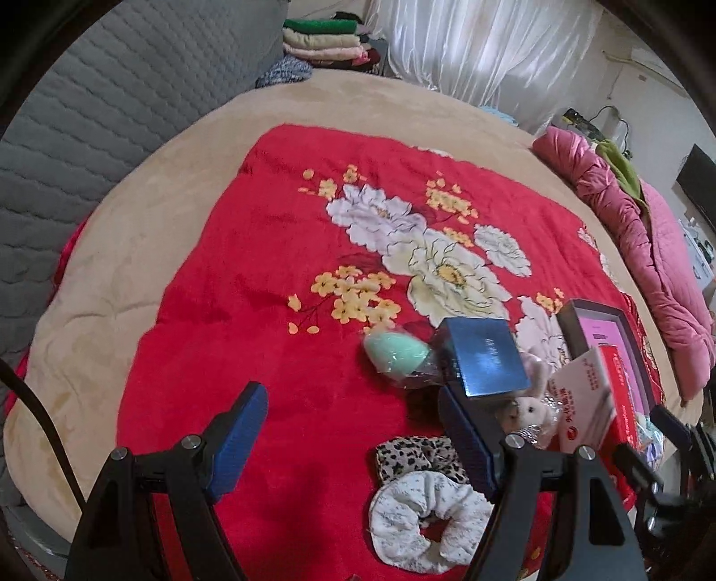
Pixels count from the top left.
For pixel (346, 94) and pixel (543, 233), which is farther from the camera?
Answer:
I'd go with pixel (346, 94).
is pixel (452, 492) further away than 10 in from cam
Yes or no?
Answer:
No
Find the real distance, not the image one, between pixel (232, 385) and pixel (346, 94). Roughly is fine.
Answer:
Around 40 in.
